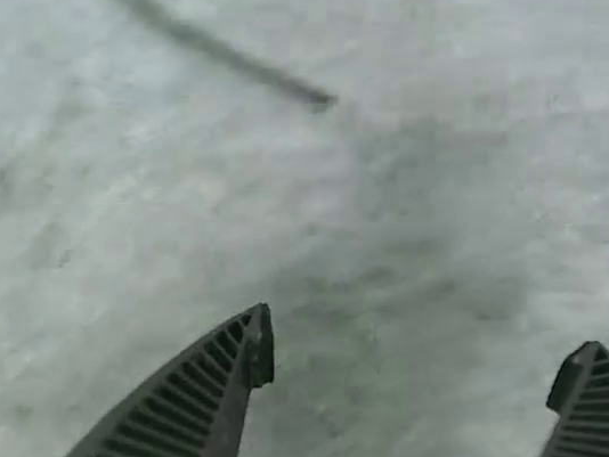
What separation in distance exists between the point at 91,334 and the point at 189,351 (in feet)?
0.206

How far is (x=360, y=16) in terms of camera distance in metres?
0.198

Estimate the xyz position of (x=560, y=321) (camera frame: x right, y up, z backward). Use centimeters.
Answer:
(8.8, -3.2, -17.5)

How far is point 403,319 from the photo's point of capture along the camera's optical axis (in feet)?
0.549

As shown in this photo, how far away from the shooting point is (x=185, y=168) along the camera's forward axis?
0.171 m

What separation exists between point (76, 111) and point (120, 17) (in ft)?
0.126

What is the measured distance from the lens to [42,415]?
14.6 cm

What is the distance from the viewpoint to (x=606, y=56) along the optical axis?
210 mm

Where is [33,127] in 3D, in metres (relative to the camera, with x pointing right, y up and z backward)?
(-0.086, 0.032, -0.168)

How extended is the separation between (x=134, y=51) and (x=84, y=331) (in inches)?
3.74

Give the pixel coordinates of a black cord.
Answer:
(229,52)

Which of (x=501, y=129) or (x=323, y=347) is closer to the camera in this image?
(x=323, y=347)

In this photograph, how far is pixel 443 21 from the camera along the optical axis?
20.3 centimetres

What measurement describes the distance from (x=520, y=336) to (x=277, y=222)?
90 mm

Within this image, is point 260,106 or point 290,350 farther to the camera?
point 260,106

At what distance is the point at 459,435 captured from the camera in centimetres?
15.9

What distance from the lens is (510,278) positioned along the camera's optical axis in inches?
6.96
